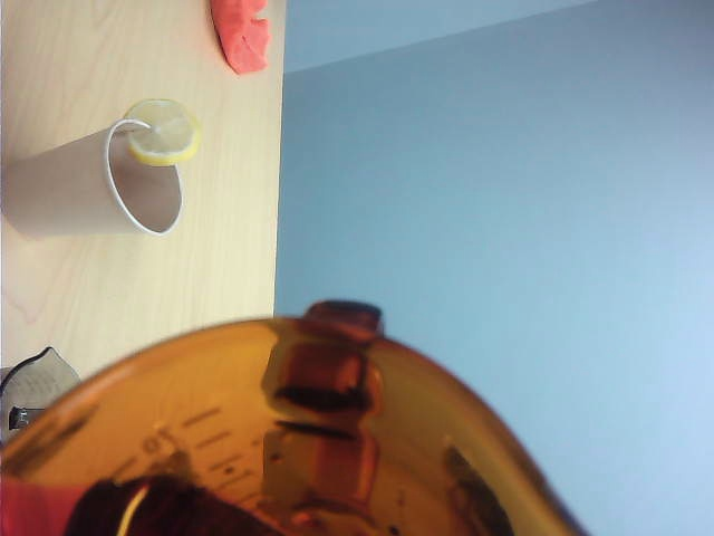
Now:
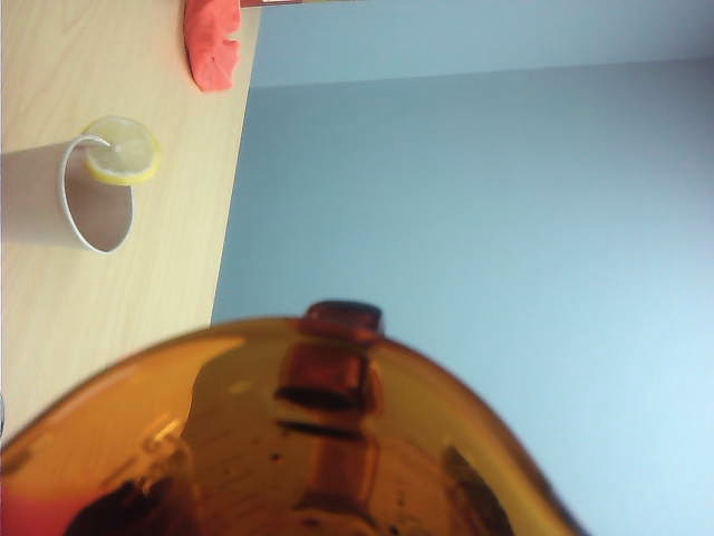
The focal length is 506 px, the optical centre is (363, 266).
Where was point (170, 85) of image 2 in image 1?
[205, 70]
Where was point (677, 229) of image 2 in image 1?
out of view
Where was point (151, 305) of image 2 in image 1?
[214, 288]
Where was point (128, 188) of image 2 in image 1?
[173, 167]
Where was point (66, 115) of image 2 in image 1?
[109, 109]
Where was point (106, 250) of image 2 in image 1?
[160, 231]
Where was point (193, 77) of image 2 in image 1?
[227, 60]
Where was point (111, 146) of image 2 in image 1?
[151, 128]
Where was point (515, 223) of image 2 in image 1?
[576, 172]
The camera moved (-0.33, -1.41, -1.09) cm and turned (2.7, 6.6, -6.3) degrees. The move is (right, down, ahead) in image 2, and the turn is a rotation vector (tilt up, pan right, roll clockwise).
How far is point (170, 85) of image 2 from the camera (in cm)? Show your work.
In image 1: (205, 70)
Lens distortion: small
Corrected for the turn = (205, 70) rotated by (-2.7, -6.6, 6.3) degrees = (164, 70)
Disparity in y = 70 - 85 = -15 px
Pixels from centre = 70 - 266 = -196 px
Depth = (focal length · move down - pixels from centre · move ahead) / disparity = (506 · (-1.41) - (-196) · (-1.09)) / (-15) = (-713.46 - 213.64) / (-15) = -927.1 / (-15) = 61.8 cm
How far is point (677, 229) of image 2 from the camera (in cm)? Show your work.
In image 1: out of view, so can't triangulate
Depth ≈ 191.2 cm
